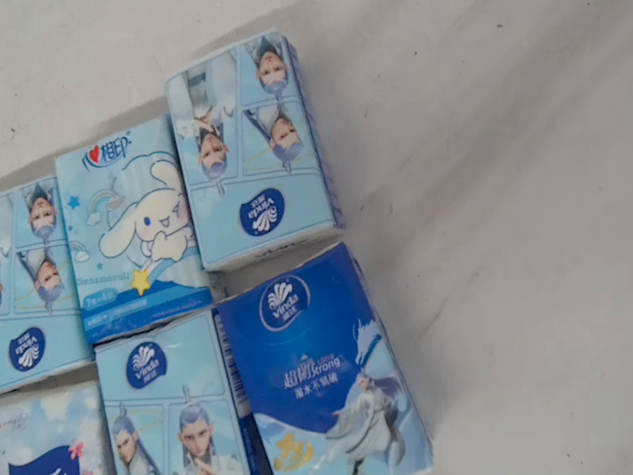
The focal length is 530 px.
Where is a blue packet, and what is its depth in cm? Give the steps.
Location: (244, 128)
Opposite edges: (219, 51), (275, 251)
Span in the image = √((275 − 219)² + (251 − 51)²) = 208 px
Actual span ≈ 7.5 cm
Distance from the camera = focal length × actual span / span in the image = 530 × 7.5 / 208 = 19.1 cm
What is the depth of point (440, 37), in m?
0.211
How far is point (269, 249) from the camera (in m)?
0.194
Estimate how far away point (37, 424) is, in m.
0.204
